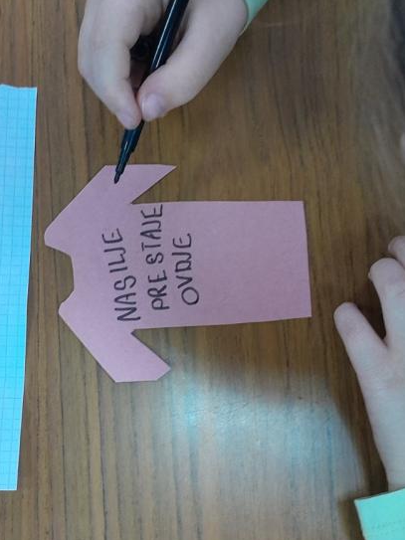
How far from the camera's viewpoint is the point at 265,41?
0.58 meters

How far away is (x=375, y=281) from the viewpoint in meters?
0.53

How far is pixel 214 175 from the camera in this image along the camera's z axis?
55 centimetres

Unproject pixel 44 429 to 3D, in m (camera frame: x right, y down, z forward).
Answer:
(-0.11, 0.11, 0.49)

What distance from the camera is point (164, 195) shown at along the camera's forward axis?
0.54 meters

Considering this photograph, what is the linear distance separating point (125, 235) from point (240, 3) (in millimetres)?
196

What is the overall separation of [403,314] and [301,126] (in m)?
0.17

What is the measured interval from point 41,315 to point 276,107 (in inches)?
9.6

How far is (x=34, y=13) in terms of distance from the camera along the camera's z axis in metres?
0.57

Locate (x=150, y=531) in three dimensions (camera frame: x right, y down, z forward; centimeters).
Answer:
(-4, 18, 48)

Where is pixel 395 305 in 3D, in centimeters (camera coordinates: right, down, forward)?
(14, 3, 51)

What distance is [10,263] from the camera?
522 mm

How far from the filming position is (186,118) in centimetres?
56

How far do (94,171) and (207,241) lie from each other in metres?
0.10

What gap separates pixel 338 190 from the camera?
1.82 ft

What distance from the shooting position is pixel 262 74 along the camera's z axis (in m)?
0.57

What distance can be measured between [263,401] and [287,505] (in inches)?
2.9

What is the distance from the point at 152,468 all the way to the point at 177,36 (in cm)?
32
